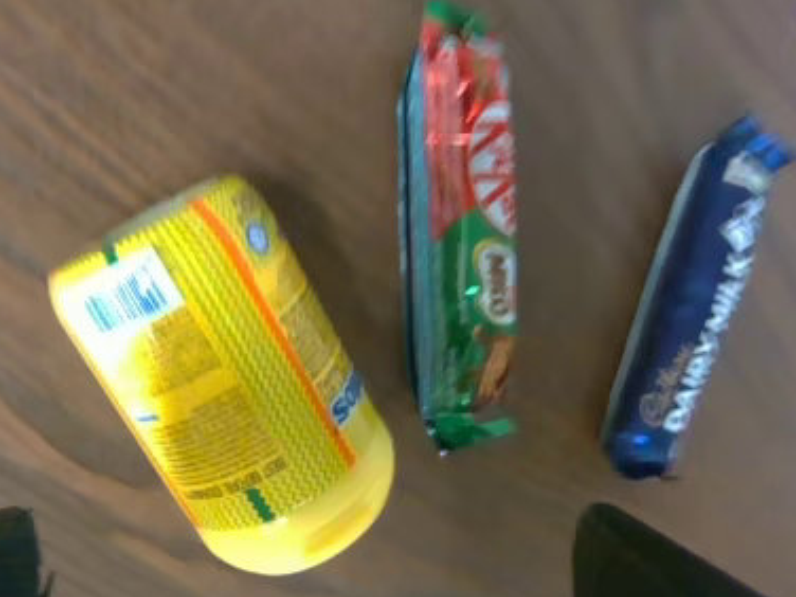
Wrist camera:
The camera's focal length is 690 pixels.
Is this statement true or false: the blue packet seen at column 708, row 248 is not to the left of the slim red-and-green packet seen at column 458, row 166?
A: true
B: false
A
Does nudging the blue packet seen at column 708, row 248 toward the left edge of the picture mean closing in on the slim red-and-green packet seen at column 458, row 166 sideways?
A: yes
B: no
A
